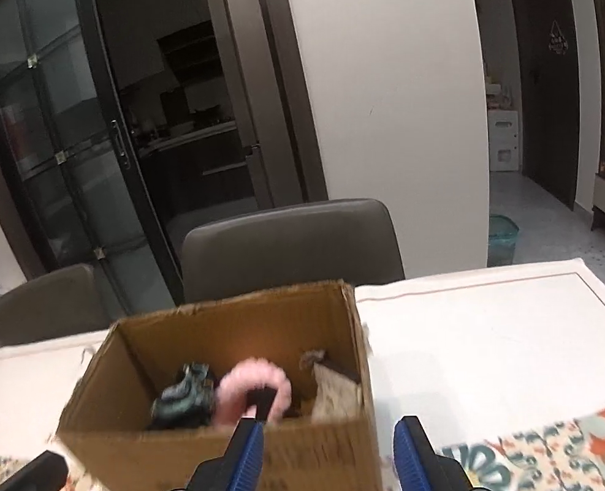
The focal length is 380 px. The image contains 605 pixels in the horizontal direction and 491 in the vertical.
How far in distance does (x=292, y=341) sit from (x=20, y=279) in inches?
76.35

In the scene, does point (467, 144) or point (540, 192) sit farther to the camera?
point (540, 192)

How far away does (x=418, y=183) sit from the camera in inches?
50.72

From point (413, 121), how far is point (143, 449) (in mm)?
1230

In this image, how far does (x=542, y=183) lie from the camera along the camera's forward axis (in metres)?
2.720

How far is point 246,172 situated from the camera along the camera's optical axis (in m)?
3.331

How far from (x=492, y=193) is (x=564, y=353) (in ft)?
8.810

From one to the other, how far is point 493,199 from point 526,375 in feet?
8.487

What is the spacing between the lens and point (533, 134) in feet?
9.008

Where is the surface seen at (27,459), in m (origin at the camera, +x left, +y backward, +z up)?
(0.410, -0.372, -0.275)

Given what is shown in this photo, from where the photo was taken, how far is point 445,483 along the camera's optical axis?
0.071 metres

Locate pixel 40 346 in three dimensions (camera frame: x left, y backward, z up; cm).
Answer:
(56.4, -64.6, -17.8)

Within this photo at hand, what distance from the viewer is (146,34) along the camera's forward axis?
114.72 inches

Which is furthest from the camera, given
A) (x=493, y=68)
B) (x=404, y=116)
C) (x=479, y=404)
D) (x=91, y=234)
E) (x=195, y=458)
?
(x=493, y=68)

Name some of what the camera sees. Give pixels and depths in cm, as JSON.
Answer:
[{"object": "scarf", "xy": [187, 397], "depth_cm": 27.9}, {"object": "white table", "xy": [494, 335], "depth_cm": 41.5}, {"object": "pouch", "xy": [338, 400], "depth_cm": 27.5}]

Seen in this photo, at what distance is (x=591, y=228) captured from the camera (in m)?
1.980

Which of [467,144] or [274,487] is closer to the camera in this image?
[274,487]

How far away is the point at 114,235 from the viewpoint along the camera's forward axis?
161.7cm
